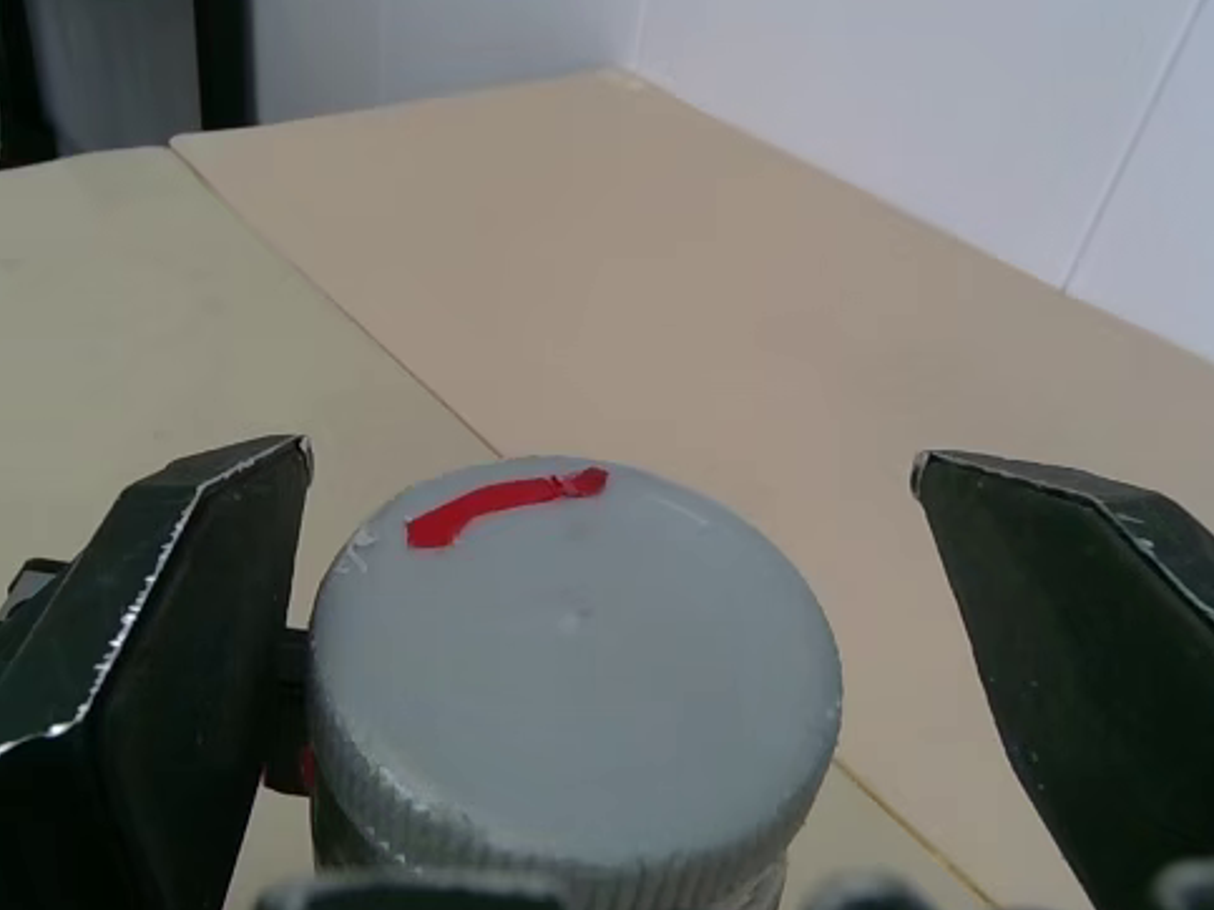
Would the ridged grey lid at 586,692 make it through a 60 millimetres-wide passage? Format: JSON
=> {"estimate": true}
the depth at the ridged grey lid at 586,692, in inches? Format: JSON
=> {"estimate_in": 2.9}
